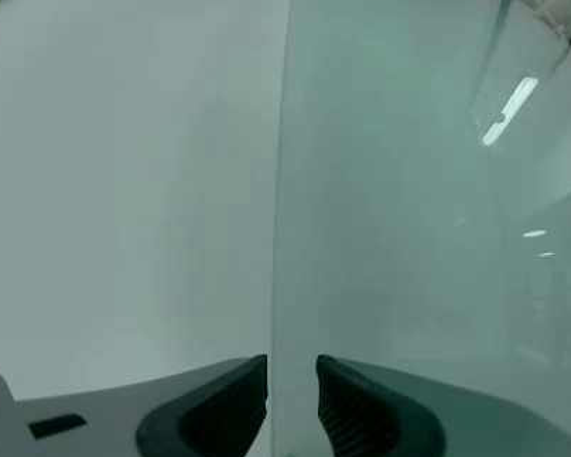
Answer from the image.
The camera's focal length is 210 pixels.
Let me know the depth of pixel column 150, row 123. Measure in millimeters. 212 millimeters
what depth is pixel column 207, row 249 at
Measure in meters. 0.195 meters
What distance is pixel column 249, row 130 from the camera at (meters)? 0.220 meters
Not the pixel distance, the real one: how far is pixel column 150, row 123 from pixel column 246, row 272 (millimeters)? 200 millimeters
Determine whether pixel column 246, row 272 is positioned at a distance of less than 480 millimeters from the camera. Yes
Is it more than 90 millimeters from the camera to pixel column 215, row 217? Yes
